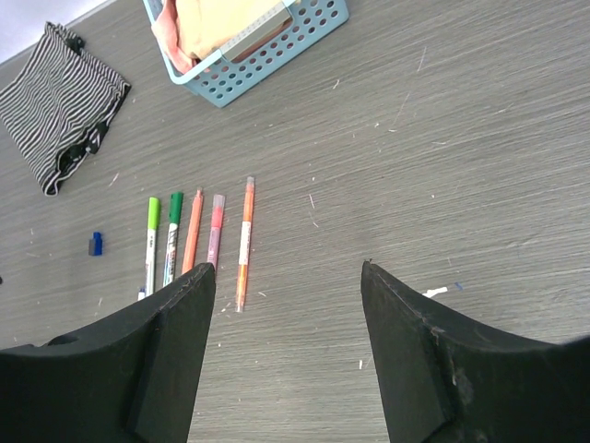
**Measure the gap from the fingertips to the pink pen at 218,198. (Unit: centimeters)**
29.7 cm, roughly.

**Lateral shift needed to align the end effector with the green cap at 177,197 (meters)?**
0.140 m left or so.

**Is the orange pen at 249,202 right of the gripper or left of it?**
Left.

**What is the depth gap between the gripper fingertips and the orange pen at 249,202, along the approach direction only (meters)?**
0.205 m in the pointing direction.

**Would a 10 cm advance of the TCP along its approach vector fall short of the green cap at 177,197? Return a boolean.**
true

